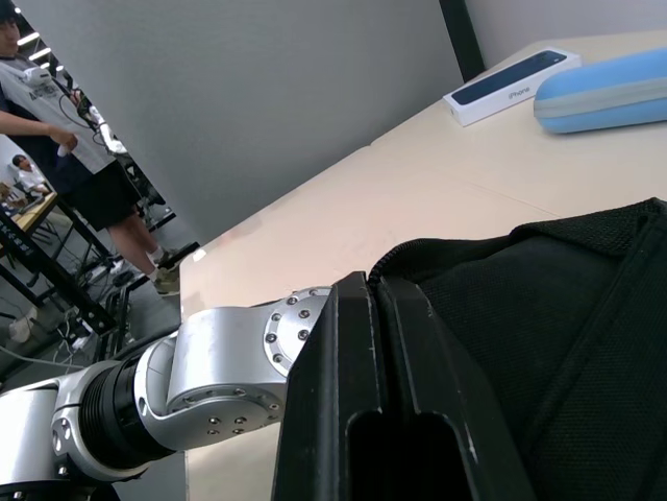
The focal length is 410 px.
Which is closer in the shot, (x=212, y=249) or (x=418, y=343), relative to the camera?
(x=418, y=343)

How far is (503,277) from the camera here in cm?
11.6

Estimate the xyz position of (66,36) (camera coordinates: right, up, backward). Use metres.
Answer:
(-0.390, 0.306, -0.595)

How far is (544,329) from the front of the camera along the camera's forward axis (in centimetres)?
10.1

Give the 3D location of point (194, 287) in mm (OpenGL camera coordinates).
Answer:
(-197, -59, -582)

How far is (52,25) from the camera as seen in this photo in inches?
23.07

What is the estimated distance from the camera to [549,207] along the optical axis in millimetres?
368

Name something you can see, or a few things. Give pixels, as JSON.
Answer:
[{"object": "grey wall", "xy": [262, 114]}, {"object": "person", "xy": [64, 136]}]

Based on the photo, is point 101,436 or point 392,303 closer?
point 392,303

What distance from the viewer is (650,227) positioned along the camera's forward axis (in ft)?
0.373

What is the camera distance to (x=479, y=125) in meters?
0.584

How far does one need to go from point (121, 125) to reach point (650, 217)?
0.721 meters

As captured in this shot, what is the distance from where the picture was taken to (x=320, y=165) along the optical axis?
764 mm

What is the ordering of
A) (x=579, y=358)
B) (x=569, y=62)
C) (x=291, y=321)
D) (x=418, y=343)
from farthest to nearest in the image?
(x=569, y=62), (x=291, y=321), (x=579, y=358), (x=418, y=343)

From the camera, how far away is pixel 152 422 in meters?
0.195

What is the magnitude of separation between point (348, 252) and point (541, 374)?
369mm

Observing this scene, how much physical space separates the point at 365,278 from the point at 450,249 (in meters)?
0.046
